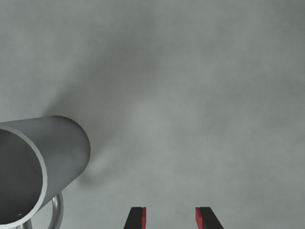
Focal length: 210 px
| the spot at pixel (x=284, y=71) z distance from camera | 20.8 centimeters. |
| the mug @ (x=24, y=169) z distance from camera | 21.6 centimeters. |
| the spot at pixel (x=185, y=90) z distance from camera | 21.5 centimeters. |
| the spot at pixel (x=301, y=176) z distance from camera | 21.3 centimeters. |
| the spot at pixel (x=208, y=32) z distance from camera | 21.0 centimeters. |
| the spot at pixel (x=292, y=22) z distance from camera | 20.5 centimeters. |
